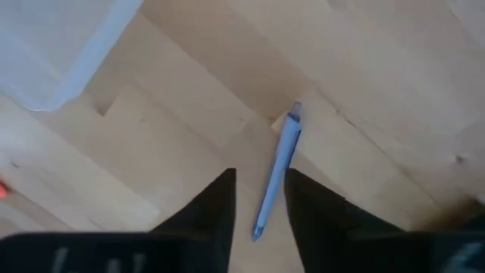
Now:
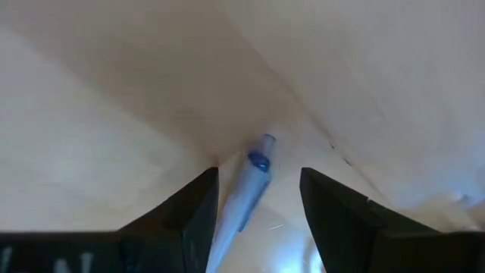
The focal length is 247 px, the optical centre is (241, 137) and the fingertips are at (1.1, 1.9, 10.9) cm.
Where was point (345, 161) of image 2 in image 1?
[348, 122]
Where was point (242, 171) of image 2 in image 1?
[284, 126]
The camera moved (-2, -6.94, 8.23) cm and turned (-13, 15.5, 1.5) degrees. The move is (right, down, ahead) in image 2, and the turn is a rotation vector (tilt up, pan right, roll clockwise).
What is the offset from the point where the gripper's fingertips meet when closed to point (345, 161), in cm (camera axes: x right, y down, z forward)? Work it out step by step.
Same point in image 1: (348, 122)
Lens distortion: small
With the camera's turn undone = (348, 122) rotated by (13, -15.5, -1.5) degrees = (277, 65)
Parallax in y = 65 - 161 = -96 px
Pixels from centre = 65 - 137 = -72 px
Depth = (focal length * move down - pixels from centre * move ahead) / parallax = (247 * (-6.94) - (-72) * 8.23) / (-96) = (-1714.18 - (-592.56)) / (-96) = -1121.62 / (-96) = 11.7 cm
Right of the camera = (x - centre x) * depth / focal length = (345 - 241) * 11.7 / 247 = 4.9 cm
Down from the camera = (y - centre y) * depth / focal length = (161 - 137) * 11.7 / 247 = 1.1 cm
Offset = (right, down, depth) - fingertips = (4.9, 1.1, 11.7) - (1.1, 1.9, 10.9) = (3.8, -0.8, 0.8) cm
If I closed now, would that point be between the fingertips? maybe
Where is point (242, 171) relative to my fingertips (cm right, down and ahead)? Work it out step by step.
Same point in image 1: (284, 126)
Lens distortion: small
With the camera's turn undone = (284, 126) rotated by (13, -15.5, -1.5) degrees = (216, 68)
Parallax in y = 68 - 171 = -103 px
Pixels from centre = 68 - 137 = -69 px
Depth = (focal length * move down - pixels from centre * move ahead) / parallax = (247 * (-6.94) - (-69) * 8.23) / (-103) = (-1714.18 - (-567.87)) / (-103) = -1146.31 / (-103) = 11.1 cm
Right of the camera = (x - centre x) * depth / focal length = (242 - 241) * 11.1 / 247 = 0.0 cm
Down from the camera = (y - centre y) * depth / focal length = (171 - 137) * 11.1 / 247 = 1.5 cm
Offset = (right, down, depth) - fingertips = (0.0, 1.5, 11.1) - (1.1, 1.9, 10.9) = (-1.1, -0.4, 0.2) cm
If I closed now, would that point be between the fingertips? yes
